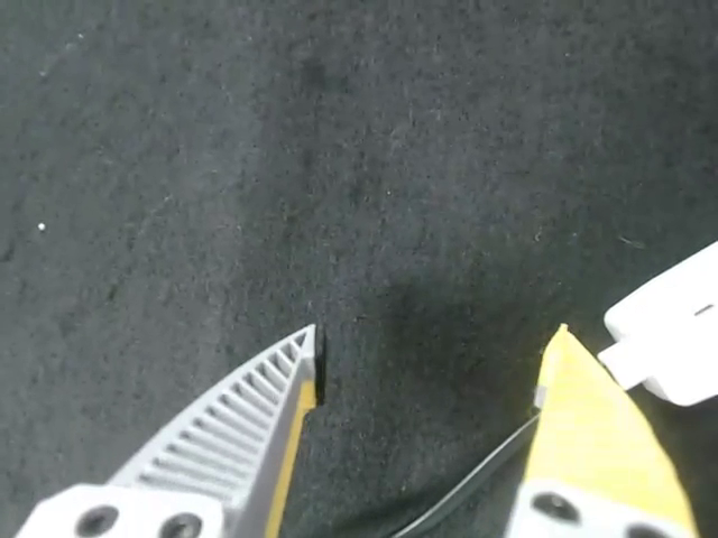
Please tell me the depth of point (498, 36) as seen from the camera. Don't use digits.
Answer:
Fifteen centimetres.
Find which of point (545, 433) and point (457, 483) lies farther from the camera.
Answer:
Point (457, 483).
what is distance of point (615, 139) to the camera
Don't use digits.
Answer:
Fifteen centimetres.
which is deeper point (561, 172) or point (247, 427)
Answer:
Point (561, 172).
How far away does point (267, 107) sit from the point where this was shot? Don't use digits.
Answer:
Sixteen centimetres.
